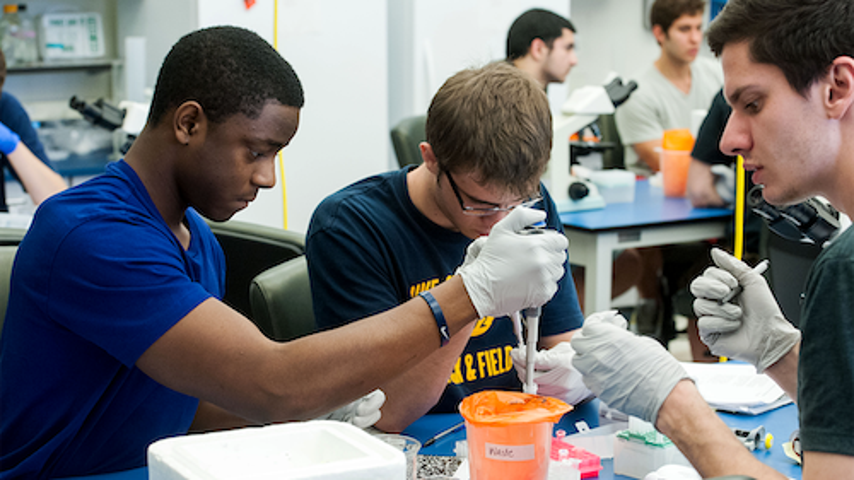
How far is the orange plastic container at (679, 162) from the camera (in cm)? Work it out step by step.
Endpoints: (679, 128), (672, 197)
Real size ≈ 30.1 cm
Size in pixels = √((679 - 672)² + (197 - 128)²) = 69 px
Focal length ≈ 810 px
Distance = focal length × real size / size in pixels = 810 × 30.1 / 69 = 353.3 cm
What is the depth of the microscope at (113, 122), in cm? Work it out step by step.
Endpoints: (69, 105), (148, 105)
Real size ≈ 29.3 cm
Size in pixels = 148 - 69 = 79 px
Distance = focal length × real size / size in pixels = 810 × 29.3 / 79 = 300.4 cm
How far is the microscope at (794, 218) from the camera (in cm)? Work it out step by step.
Endpoints: (748, 205), (841, 227)
Real size ≈ 18.5 cm
Size in pixels = √((841 - 748)² + (227 - 205)²) = 96 px
Distance = focal length × real size / size in pixels = 810 × 18.5 / 96 = 156.1 cm
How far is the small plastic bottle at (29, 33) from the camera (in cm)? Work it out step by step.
Endpoints: (25, 3), (31, 63)
Real size ≈ 31.1 cm
Size in pixels = √((31 - 25)² + (63 - 3)²) = 60 px
Distance = focal length × real size / size in pixels = 810 × 31.1 / 60 = 419.9 cm
